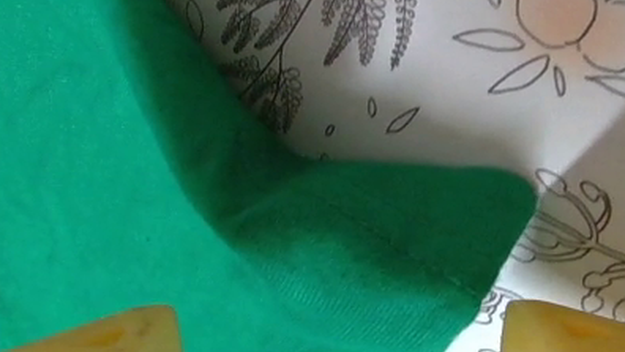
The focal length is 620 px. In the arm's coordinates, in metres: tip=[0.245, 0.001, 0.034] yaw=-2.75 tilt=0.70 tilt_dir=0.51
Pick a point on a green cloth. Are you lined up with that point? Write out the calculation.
Green cloth: pixel (48, 166)
Where the gripper would land if lowered straight down: (357, 314)
Gap right in the image ≈ -0.139 m
Gap up in the image ≈ -0.041 m (as if seen from straight overhead; perspective puts the point's pixel above the landing spot)
Image right, in the arm's axes = (cos(yaw), sin(yaw)) = (cos(-2.75), sin(-2.75)) = (-0.924, -0.382)
Image up, in the arm's axes = (-sin(yaw), cos(yaw)) = (0.382, -0.924)
Move = gap right * image right + gap up * image up = -0.139 * (-0.924, -0.382) + (-0.041) * (0.382, -0.924) = (0.113, 0.091) m
New position = tip + move = (0.245, 0.001) + (0.113, 0.091) = (0.358, 0.092) m
Length of the move = sqrt(0.113^2 + 0.091^2) = 0.145 m
Lined up (within 0.02 m)? 0.145 >= 0.02, so no
